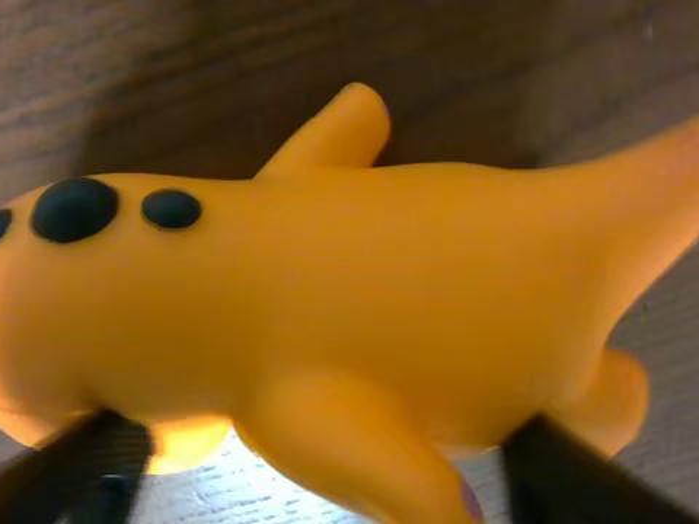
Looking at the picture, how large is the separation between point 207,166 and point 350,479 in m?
0.086

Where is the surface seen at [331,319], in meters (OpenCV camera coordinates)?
(-0.003, 0.010, 0.081)

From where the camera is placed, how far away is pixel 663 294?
143mm

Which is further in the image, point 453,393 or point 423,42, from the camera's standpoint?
point 423,42

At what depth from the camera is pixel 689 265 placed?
0.463 ft

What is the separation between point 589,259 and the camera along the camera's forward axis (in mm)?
96

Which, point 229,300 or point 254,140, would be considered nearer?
point 229,300

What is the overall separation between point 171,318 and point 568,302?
73 mm

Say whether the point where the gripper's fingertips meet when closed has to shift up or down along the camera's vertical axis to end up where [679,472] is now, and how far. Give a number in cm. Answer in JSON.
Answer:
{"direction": "down", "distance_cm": 3.4}

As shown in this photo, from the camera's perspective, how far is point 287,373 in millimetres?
79

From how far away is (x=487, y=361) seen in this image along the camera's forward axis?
3.35 inches

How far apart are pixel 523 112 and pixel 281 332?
90 millimetres

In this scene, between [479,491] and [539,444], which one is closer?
[539,444]

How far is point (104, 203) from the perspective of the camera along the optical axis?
82 millimetres

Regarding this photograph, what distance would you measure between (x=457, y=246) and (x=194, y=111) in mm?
76

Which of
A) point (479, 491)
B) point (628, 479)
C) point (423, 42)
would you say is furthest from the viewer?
point (479, 491)

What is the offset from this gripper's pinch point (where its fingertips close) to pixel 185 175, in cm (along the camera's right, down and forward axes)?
(-3.8, -5.8, 2.9)

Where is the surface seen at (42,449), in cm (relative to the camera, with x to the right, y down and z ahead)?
(-4.5, 2.7, 6.6)

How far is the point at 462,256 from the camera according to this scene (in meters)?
0.089

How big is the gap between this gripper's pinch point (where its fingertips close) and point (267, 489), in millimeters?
70

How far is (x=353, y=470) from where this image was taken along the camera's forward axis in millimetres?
74

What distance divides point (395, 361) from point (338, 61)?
7.9cm

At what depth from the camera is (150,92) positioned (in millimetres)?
118

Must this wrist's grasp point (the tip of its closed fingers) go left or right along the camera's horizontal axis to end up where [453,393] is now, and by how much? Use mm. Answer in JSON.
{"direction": "right", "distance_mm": 24}

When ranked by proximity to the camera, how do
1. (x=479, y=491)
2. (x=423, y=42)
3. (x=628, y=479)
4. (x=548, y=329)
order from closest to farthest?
(x=628, y=479) < (x=548, y=329) < (x=423, y=42) < (x=479, y=491)

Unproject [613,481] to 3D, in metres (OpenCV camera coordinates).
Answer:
(0.035, 0.029, 0.064)

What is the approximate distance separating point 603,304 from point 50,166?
0.445 feet
